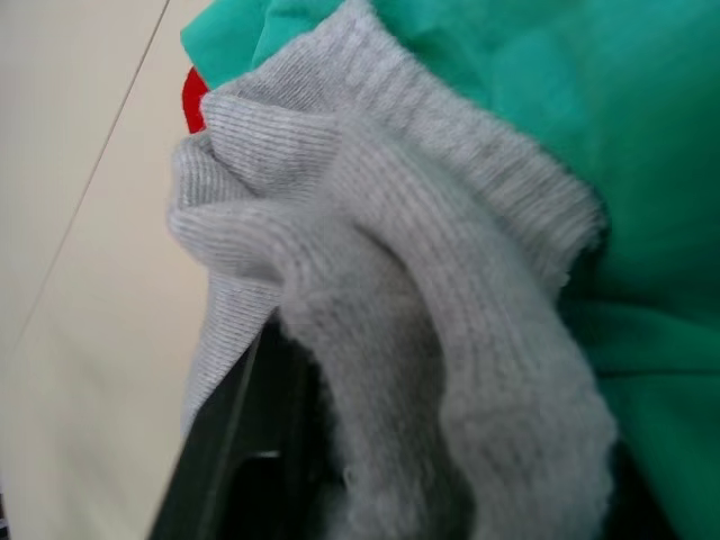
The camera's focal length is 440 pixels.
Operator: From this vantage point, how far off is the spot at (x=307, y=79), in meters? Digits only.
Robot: 0.091
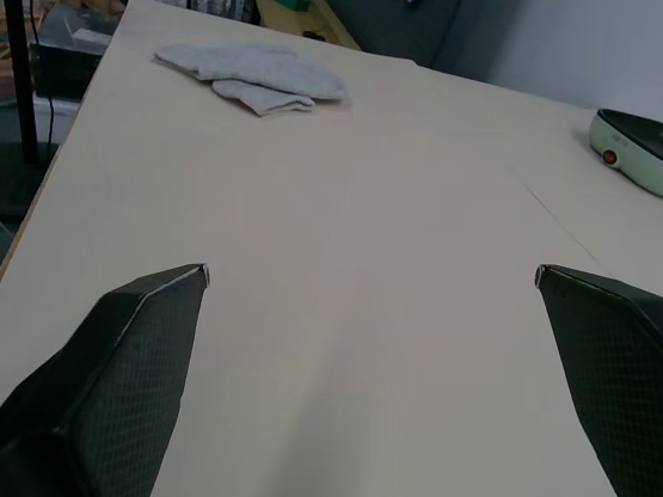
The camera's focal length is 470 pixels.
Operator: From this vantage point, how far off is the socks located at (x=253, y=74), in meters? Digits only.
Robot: 0.444
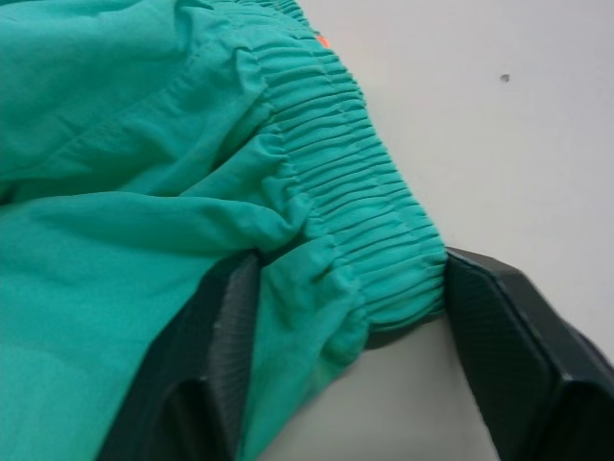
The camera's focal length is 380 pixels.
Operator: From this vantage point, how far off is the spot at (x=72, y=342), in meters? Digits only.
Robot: 0.089
